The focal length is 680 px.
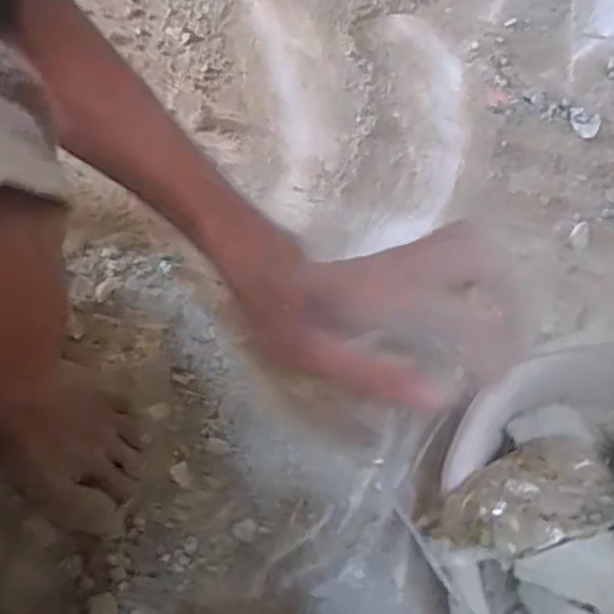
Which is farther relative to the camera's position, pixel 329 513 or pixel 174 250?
pixel 174 250

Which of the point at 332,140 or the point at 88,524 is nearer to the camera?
the point at 88,524

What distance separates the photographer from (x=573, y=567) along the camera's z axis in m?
0.373

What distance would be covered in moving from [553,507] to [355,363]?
0.241m

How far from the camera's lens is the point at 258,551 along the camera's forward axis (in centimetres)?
52.4

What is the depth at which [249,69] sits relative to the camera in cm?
70.5

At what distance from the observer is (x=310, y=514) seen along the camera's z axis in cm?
53.2

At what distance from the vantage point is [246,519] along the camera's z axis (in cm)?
53.3

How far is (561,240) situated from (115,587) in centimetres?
46.6

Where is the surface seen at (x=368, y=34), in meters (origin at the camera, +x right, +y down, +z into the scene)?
(0.068, -0.294, 0.717)

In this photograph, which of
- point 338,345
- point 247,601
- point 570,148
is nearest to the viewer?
point 247,601

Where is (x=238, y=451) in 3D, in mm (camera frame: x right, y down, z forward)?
(-52, 114, 550)

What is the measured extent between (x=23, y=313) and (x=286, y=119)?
20.63 inches

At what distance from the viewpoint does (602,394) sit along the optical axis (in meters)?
0.439

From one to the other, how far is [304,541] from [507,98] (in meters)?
0.470

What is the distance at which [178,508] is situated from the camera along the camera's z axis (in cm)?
53.6

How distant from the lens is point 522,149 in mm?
648

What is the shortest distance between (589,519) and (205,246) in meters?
0.252

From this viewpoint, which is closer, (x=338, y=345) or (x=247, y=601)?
(x=247, y=601)

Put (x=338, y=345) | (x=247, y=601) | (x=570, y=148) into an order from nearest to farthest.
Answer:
1. (x=247, y=601)
2. (x=338, y=345)
3. (x=570, y=148)

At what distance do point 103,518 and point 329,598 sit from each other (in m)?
0.178

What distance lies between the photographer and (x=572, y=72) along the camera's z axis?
68.2cm

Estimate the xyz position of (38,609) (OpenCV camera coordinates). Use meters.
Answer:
(-0.189, 0.215, 0.510)
